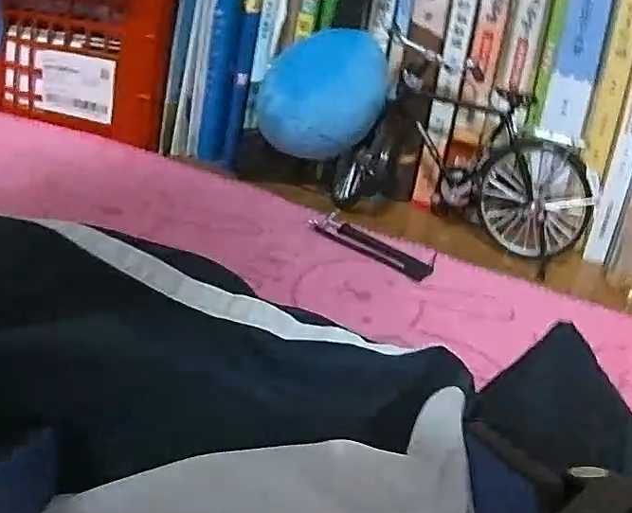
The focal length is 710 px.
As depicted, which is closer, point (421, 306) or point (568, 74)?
point (421, 306)

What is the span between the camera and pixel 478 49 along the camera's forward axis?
0.40m

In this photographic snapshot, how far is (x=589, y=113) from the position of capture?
399mm

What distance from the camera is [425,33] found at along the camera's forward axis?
1.319 feet

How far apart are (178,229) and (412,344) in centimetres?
12.9

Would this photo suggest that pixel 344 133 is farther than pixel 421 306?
Yes

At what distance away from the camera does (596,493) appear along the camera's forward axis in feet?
0.27

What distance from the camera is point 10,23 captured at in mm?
436

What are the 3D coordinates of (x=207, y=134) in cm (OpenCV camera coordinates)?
(-6.6, -7.6, 43.3)

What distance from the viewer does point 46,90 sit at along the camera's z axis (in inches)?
17.38

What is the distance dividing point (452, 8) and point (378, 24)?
1.76 inches

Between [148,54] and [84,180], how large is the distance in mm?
93

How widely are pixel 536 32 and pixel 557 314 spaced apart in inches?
6.48

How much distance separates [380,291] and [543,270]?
11.5 centimetres

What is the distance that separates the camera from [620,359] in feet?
1.02

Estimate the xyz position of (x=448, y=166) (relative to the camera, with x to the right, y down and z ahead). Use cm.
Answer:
(7.8, -5.3, 40.8)

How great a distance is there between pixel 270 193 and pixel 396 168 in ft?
0.25

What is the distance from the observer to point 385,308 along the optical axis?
0.31 m

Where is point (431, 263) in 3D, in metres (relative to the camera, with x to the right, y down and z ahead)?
(0.058, 0.003, 0.355)

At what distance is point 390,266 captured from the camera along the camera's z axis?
0.35m
